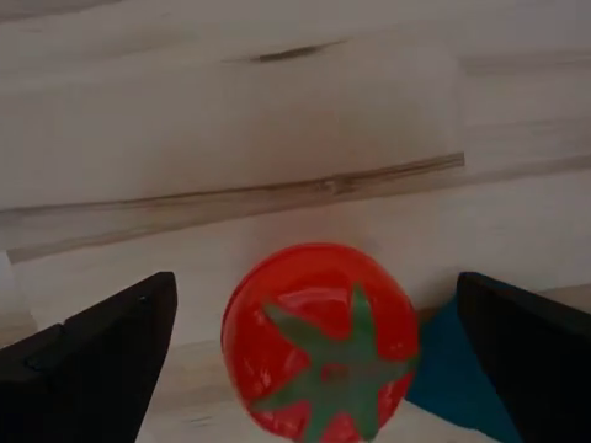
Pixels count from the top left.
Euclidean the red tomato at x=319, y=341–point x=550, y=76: 0.108 m
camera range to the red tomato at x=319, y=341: 0.095 m
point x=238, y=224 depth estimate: 0.134 m
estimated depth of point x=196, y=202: 0.131 m
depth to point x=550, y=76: 0.125 m
